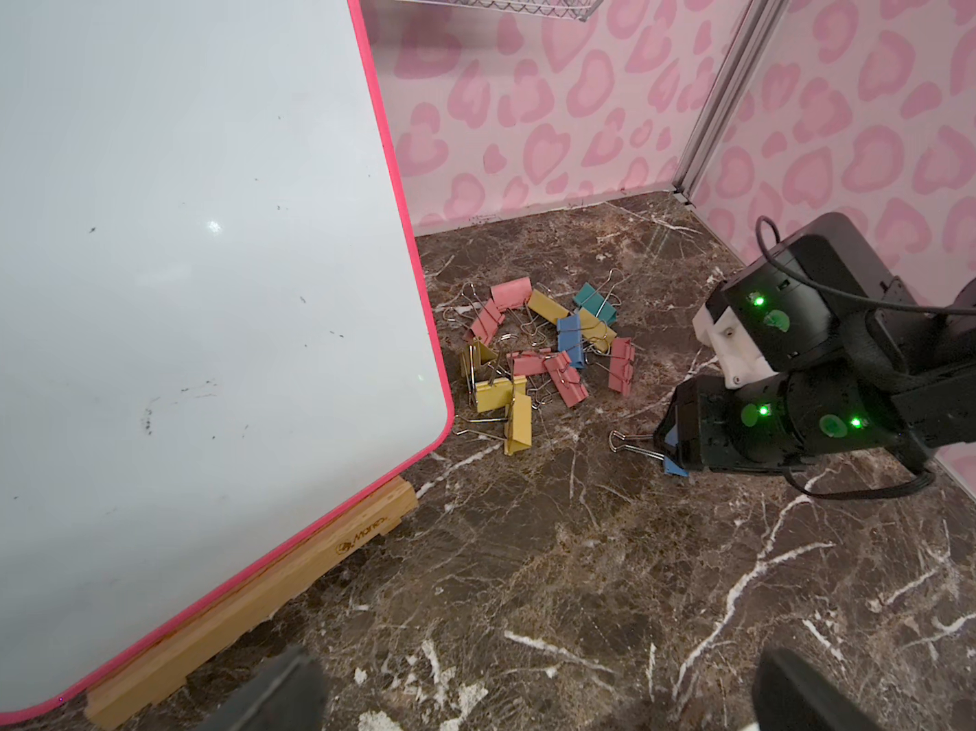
Prompt: To bring the camera into contact with one of the yellow clip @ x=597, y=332 or the wooden easel, which needs more travel?
Response: The yellow clip.

Prompt: Of the gripper's right or left sides in the wrist camera view, which one has the yellow clip?
Response: Right.

Prompt: Suppose the wooden easel stays put and the yellow clip gets nudged away from it. Seen from the camera, does the yellow clip slide right or left?
Response: Right.

Prompt: If this photo were rotated 180 degrees, which would then sit nearer the top edge, the wooden easel or the yellow clip?
Response: The wooden easel.

